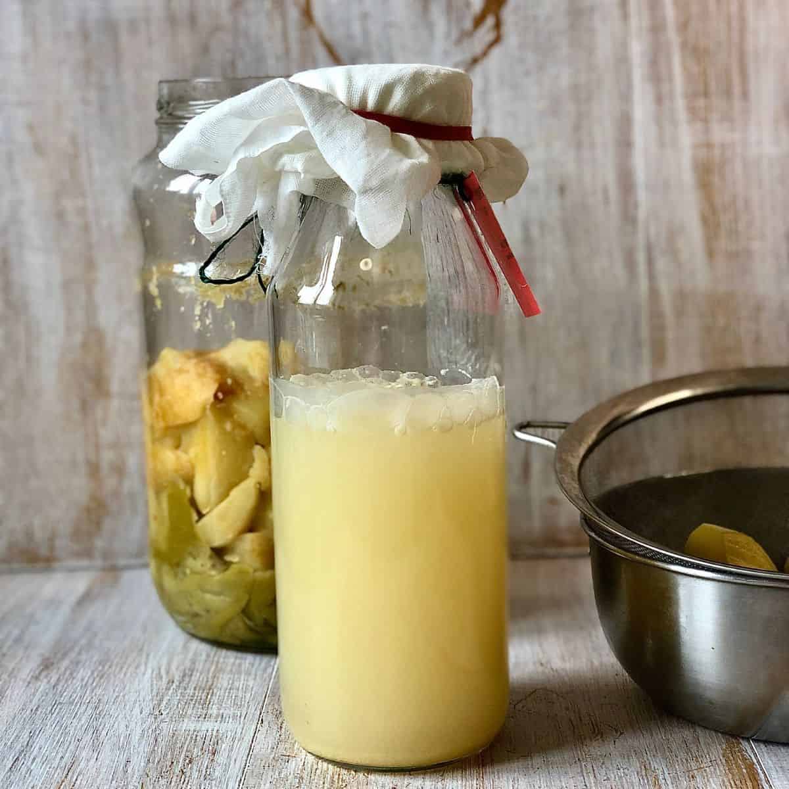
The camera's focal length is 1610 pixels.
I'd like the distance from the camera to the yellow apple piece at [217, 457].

72.4 cm

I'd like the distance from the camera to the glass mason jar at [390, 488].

61.2 cm

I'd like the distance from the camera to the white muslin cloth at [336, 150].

57.4 cm

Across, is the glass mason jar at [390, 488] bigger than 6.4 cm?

Yes

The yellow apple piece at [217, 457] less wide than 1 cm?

No

